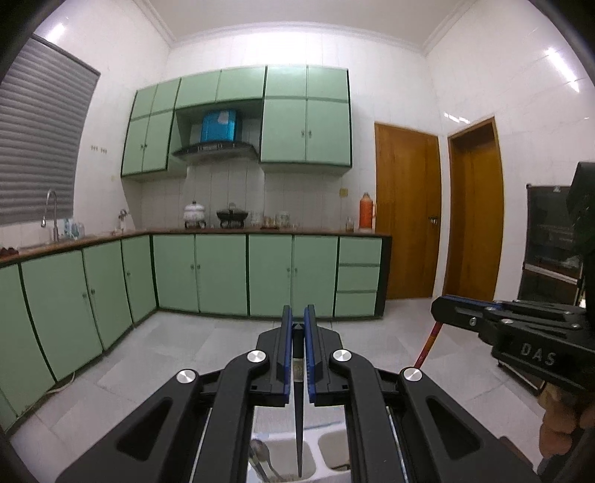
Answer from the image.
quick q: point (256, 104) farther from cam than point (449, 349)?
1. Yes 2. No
1.
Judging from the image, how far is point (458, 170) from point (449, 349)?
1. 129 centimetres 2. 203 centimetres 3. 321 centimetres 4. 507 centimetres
2.
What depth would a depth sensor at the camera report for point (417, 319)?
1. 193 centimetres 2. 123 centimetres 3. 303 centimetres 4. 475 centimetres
1.
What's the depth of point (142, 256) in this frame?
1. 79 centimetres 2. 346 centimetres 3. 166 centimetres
3.
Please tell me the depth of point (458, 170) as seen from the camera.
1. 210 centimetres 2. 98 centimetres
1.
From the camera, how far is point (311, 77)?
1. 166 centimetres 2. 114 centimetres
1.
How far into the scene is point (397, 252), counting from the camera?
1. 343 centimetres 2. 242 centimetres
2.
